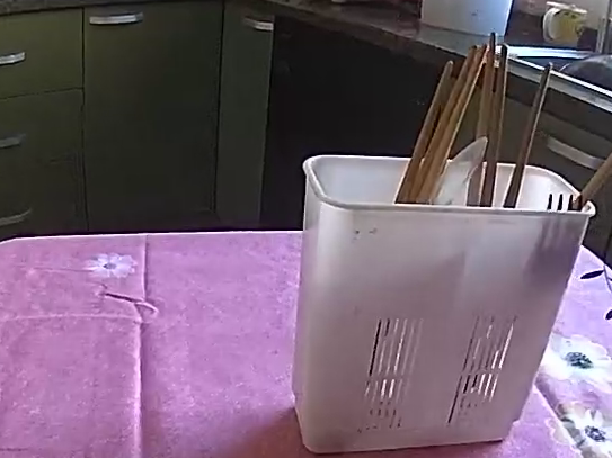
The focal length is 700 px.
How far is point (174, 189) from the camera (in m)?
2.028
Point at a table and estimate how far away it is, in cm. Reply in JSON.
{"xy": [81, 421], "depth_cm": 39.6}
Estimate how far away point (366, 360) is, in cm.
35.5
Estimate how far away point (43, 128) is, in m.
1.709
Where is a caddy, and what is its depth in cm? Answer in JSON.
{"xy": [438, 314], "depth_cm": 34.5}
